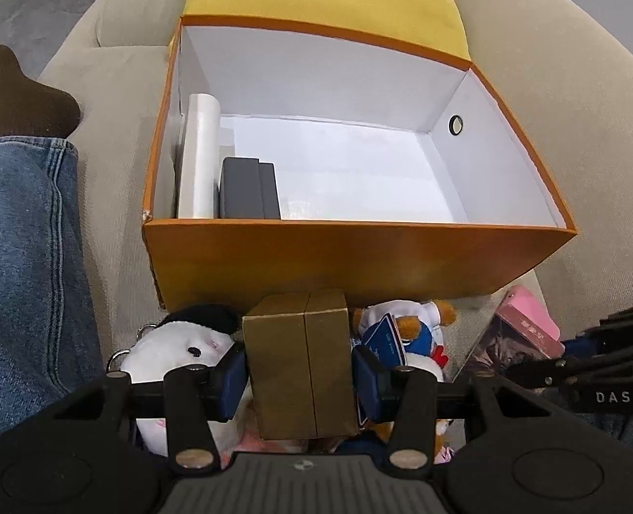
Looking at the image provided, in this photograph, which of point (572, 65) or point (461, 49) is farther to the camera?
point (461, 49)

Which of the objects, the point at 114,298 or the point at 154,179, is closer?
the point at 154,179

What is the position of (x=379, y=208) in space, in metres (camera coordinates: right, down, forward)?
(0.059, -0.045, 0.334)

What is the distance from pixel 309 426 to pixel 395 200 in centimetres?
25.7

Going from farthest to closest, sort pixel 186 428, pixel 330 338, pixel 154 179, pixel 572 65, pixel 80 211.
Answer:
pixel 572 65, pixel 80 211, pixel 154 179, pixel 330 338, pixel 186 428

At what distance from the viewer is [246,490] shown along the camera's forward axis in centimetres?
5.1

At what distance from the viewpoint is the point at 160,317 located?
0.238 m

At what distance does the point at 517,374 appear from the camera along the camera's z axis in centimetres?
20.2

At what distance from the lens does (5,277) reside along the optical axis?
0.147 metres

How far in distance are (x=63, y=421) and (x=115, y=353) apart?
0.176m

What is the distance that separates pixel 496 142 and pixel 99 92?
43.8 centimetres

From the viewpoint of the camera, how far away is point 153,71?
382mm

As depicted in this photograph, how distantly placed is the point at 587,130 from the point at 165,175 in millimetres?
467

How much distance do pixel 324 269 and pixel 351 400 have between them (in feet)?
0.296

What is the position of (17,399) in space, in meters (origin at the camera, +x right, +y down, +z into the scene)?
(-0.144, 0.068, 0.120)

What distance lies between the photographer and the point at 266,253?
0.183 metres

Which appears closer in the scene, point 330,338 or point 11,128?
point 330,338

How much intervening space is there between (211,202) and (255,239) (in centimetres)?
6.7

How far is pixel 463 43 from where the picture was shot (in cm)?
44.9

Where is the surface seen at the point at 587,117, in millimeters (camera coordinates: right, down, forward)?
(346, -180, 341)

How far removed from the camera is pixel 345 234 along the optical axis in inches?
7.03

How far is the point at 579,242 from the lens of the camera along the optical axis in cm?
34.7

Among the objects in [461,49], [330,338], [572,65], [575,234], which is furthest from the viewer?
[461,49]
